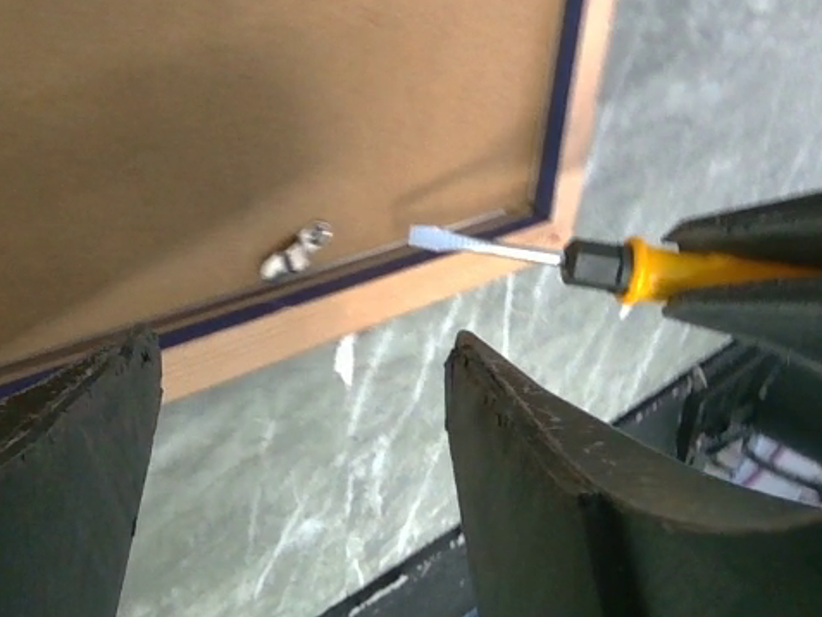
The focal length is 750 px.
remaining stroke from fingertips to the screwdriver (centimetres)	4.1
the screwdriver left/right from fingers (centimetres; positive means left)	-8.8
